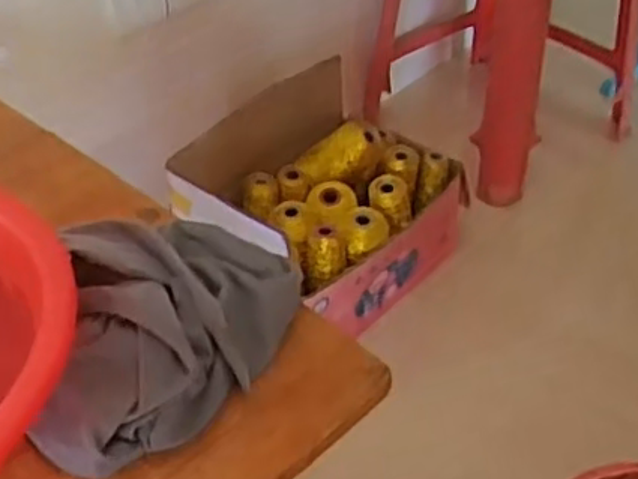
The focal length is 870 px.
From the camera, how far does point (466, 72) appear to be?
5.732 ft

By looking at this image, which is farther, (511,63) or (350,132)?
(511,63)

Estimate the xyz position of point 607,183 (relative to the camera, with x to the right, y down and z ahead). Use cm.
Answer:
(52.3, -10.1, 161.5)

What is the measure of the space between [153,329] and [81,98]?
692mm

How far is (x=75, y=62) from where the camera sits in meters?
1.063

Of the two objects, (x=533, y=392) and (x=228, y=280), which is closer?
(x=228, y=280)

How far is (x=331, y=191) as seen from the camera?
119.8 cm

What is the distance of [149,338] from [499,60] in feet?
3.243

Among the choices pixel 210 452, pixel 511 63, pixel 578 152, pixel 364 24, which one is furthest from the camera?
pixel 578 152

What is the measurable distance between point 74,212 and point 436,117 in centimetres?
128.9

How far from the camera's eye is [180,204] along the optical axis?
1083 mm

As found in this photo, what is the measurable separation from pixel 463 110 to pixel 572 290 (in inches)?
16.45

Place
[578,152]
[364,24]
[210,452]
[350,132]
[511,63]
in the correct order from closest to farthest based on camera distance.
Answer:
[210,452] → [350,132] → [511,63] → [364,24] → [578,152]

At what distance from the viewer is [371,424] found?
3.887 ft

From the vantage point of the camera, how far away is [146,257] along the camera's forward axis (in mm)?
503

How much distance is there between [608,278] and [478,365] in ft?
1.433

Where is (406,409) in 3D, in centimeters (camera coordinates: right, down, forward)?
(11.9, 23.4, 120.7)

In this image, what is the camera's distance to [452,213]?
1265 millimetres

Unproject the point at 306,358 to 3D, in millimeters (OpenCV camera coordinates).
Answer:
(-7, 67, 492)

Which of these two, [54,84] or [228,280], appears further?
[54,84]

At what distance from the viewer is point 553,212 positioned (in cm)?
173.7

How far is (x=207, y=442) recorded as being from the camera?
457 millimetres

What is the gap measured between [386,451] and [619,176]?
0.731 meters
